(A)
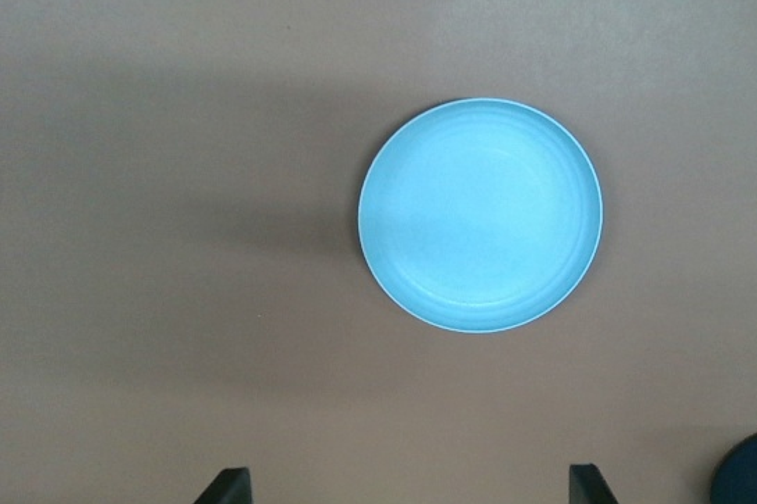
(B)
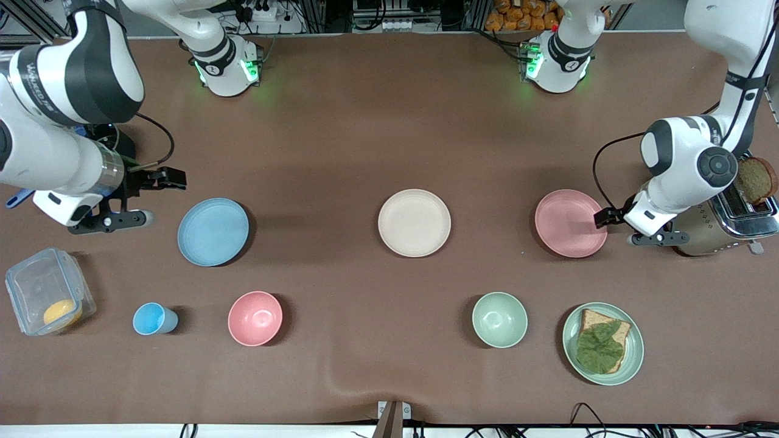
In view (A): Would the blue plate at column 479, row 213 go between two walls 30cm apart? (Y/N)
Y
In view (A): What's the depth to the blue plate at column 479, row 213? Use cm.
45cm
